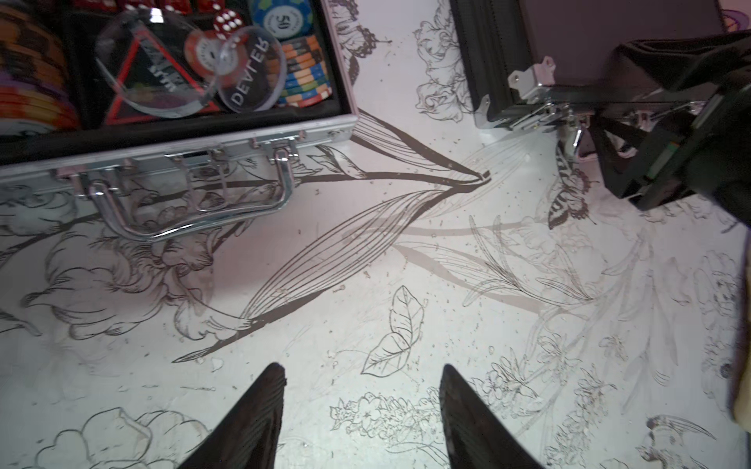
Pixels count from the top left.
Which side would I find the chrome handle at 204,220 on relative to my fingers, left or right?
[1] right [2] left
2

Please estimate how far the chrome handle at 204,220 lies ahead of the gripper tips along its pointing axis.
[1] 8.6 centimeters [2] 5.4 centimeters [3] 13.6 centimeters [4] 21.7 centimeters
1

